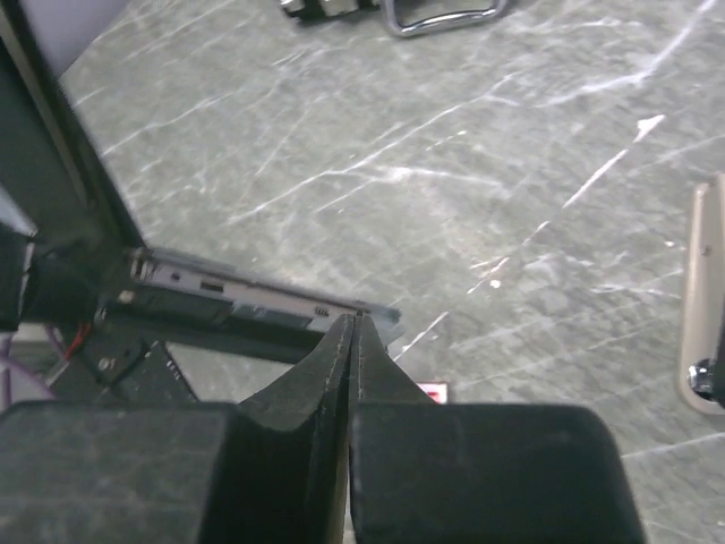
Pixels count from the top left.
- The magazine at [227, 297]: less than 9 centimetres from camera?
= No.
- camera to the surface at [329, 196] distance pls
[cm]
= 39.0
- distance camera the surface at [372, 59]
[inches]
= 15.8
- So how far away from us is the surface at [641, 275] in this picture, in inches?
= 12.2
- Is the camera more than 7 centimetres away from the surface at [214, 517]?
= No.
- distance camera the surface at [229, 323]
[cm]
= 19.7
